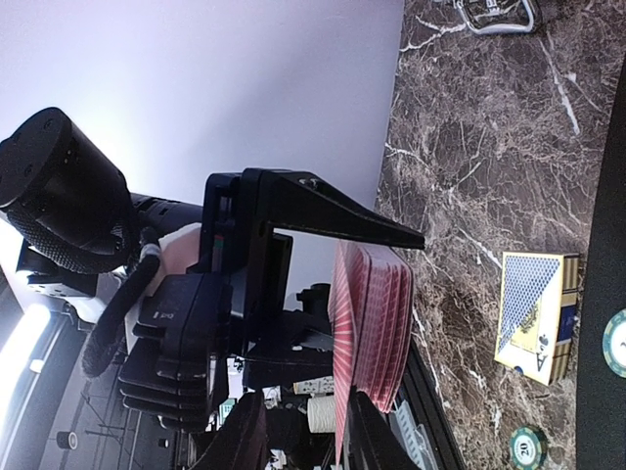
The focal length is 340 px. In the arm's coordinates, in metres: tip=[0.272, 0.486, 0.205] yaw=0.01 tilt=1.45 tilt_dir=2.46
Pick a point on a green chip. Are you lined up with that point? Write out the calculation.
Green chip: pixel (529, 443)
Where the gripper would land if lowered vertically: right of the picture
Error right in the picture ≈ -0.089 m
Error up in the picture ≈ -0.086 m
Picture right, in the arm's axes = (cos(yaw), sin(yaw)) = (cos(0.01), sin(0.01)) = (1.000, 0.010)
Picture up, in the arm's axes = (-sin(yaw), cos(yaw)) = (-0.010, 1.000)
Move = error right * picture right + error up * picture up = -0.089 * (1.000, 0.010) + (-0.086) * (-0.010, 1.000) = (-0.088, -0.087) m
Goal = tip + move = (0.272, 0.486) + (-0.088, -0.087) = (0.184, 0.399) m
Length of the move = sqrt((-0.088)^2 + (-0.087)^2) = 0.124 m
Lined up (within 0.02 m)? 0.124 >= 0.02, so no
